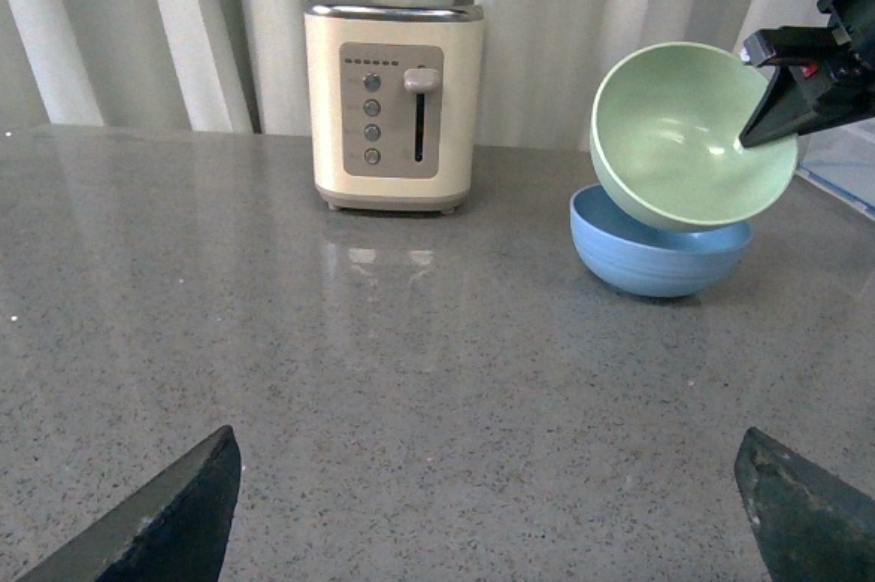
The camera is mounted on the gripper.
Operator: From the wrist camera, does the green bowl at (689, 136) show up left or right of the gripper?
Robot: right
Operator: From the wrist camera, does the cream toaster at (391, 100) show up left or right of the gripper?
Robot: left
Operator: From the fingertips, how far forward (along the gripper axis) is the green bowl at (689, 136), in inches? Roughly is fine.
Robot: 16 inches
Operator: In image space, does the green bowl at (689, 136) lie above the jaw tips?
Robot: yes
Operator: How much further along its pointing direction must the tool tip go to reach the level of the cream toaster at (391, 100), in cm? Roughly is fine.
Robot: 45 centimeters
